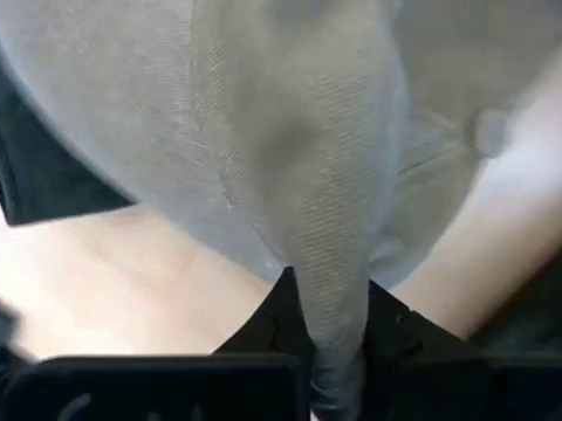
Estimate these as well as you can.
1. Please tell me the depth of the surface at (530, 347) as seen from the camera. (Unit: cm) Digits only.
16.4
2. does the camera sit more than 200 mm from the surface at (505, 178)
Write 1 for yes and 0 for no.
0
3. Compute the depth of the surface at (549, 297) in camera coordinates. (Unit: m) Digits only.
0.165
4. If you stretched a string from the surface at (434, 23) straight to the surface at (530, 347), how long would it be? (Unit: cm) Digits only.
14.5
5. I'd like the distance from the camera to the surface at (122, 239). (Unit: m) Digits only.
0.193
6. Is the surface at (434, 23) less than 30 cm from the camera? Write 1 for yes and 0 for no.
1
